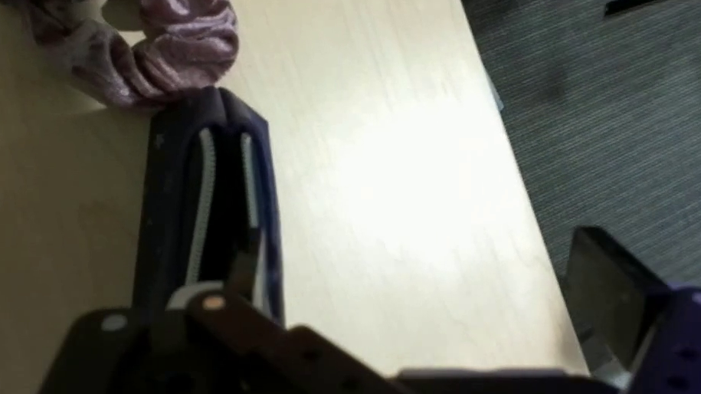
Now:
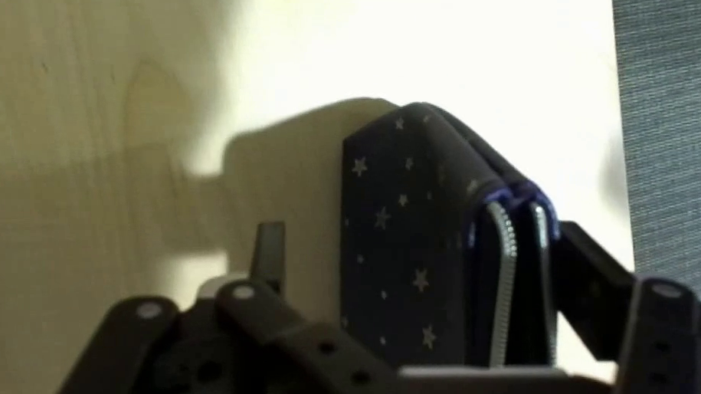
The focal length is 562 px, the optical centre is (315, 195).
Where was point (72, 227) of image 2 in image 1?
out of view
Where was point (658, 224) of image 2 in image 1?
[653, 241]
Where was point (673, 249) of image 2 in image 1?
[672, 261]
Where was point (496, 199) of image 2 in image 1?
moved
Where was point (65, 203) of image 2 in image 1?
out of view
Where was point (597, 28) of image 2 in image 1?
[532, 234]
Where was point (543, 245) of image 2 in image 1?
moved
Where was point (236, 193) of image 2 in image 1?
out of view
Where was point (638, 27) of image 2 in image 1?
[592, 64]
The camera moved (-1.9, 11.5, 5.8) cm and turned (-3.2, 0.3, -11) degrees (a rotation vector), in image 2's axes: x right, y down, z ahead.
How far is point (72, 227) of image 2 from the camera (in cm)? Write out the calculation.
In image 1: out of view, so can't triangulate
Depth by eye ≈ 24.3 cm
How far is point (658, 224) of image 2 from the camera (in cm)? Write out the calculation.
In image 1: (653, 241)
Lens distortion: small
Without the rotation = (653, 241) rotated by (3.2, -0.3, 11) degrees = (635, 272)
Shift in y = 272 - 224 = 48 px
Pixels from centre = 272 - 195 = 77 px
Depth = (focal length * move down - pixels from centre * move ahead) / shift = (562 * 11.5 - 77 * 5.8) / 48 = (6463 - 446.6) / 48 = 6016.4 / 48 = 125.3 cm
